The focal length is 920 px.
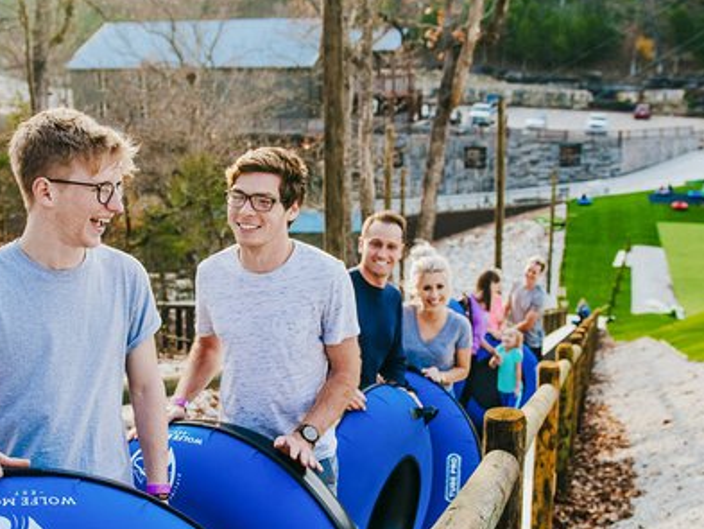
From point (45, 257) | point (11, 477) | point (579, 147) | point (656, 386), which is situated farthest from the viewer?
point (579, 147)

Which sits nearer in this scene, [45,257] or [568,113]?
[45,257]

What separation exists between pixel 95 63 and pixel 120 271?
159 feet

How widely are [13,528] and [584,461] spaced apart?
872 cm

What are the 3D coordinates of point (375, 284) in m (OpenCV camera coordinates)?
(0.11, 0.10, 4.44)

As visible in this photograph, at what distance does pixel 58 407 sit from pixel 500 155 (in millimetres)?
24666

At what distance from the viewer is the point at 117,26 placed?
157ft

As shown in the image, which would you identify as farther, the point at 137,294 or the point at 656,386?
the point at 656,386

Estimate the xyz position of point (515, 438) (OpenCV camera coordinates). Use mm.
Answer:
(576, 617, 3231)

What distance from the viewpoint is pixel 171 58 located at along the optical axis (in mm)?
44984

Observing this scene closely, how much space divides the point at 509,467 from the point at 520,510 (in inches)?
9.8

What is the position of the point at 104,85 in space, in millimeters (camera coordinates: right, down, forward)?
(-10714, -7700, 39955)

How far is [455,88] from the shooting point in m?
18.3

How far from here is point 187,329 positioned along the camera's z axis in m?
20.0

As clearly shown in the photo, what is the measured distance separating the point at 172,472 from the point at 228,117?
30.1 meters

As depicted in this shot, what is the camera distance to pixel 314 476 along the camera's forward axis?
3.19 m

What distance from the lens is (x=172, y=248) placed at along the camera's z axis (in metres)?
25.8

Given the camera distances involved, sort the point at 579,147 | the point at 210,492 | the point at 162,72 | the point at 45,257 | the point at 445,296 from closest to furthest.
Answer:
the point at 45,257 → the point at 210,492 → the point at 445,296 → the point at 162,72 → the point at 579,147

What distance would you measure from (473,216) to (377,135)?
9541 millimetres

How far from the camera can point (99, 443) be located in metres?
2.44

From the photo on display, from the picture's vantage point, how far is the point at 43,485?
6.46 feet

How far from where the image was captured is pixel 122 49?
155 ft
